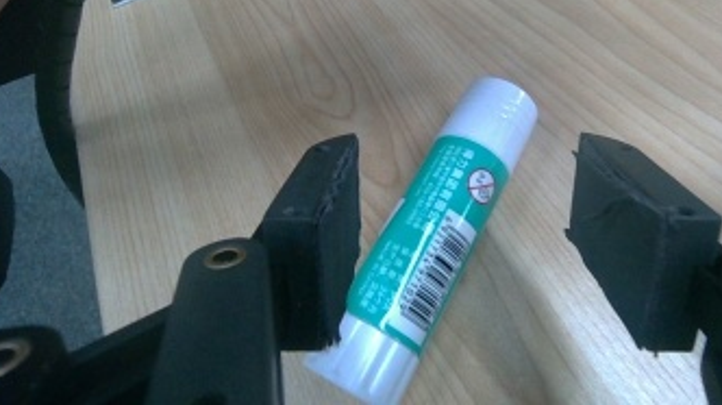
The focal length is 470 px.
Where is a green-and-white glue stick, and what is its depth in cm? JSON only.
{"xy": [409, 271], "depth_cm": 11.7}
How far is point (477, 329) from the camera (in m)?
0.129
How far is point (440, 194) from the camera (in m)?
0.127
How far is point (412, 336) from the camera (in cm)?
11.3
